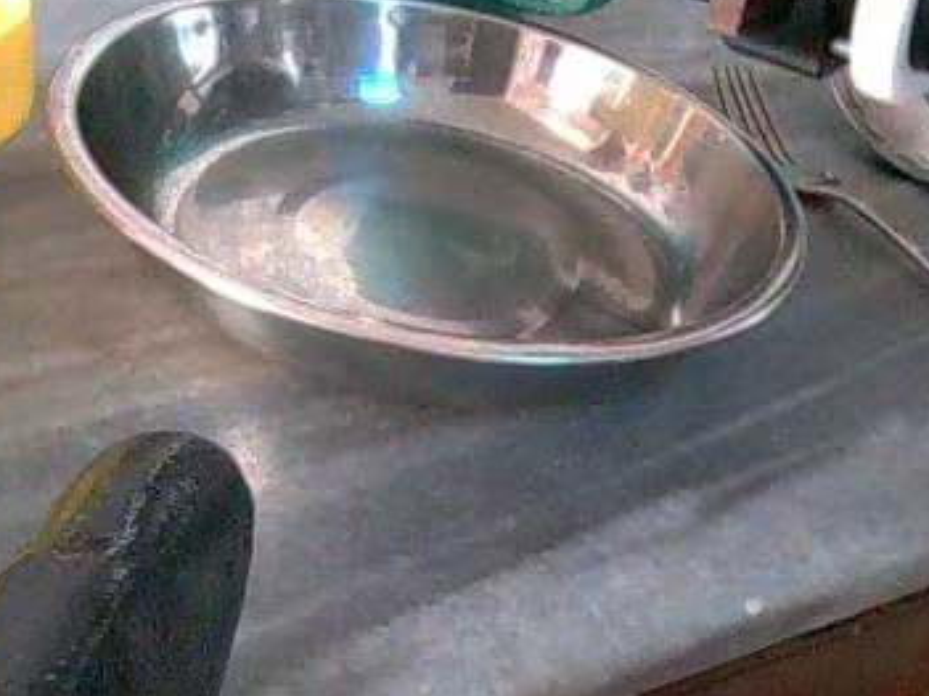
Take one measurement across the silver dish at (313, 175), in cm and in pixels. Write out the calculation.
Physical span ~ 14.9 cm
Edges: (50, 117), (792, 281)
Span in the image = sqrt((792 - 50)**2 + (281 - 117)**2) = 760 px
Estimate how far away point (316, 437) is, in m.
0.197
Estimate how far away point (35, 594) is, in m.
0.071
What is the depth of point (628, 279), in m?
0.262
